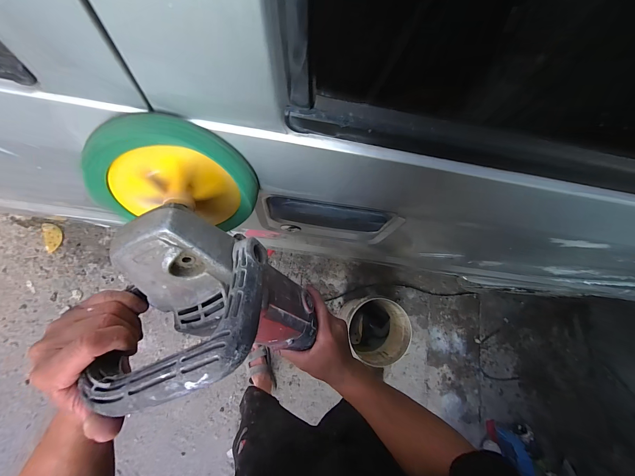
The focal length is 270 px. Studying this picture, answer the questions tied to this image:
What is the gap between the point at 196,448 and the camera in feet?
3.67

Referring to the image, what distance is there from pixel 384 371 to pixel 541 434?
88.7 centimetres

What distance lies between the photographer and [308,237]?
129.9cm

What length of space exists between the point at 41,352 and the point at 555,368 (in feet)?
6.71

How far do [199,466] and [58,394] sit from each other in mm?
1225

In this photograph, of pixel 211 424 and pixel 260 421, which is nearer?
pixel 260 421

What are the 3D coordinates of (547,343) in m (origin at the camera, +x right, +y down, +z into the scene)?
(1.252, 0.573, 1.487)

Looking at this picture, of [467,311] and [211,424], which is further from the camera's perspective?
[467,311]

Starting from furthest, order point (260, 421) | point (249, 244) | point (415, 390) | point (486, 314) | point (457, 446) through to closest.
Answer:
point (486, 314) > point (415, 390) > point (260, 421) > point (457, 446) > point (249, 244)

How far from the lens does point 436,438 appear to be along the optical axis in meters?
0.35

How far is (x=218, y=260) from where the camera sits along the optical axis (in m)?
0.22

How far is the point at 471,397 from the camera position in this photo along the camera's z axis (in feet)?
4.32

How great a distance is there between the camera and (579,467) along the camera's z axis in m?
1.34

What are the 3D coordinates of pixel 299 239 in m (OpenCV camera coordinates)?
(-0.087, 0.009, 1.297)

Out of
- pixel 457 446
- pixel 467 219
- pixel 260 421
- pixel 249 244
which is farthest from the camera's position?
pixel 467 219

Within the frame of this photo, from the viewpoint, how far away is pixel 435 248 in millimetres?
1191

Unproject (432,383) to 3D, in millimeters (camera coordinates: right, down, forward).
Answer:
(541, 687, 1292)

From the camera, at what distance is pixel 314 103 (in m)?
0.22

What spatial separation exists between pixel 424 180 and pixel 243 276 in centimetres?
104.4

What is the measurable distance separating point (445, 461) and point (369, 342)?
34.48 inches

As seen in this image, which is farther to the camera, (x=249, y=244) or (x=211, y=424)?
(x=211, y=424)

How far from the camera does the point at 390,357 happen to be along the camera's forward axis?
1095 mm

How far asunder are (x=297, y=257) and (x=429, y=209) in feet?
2.05
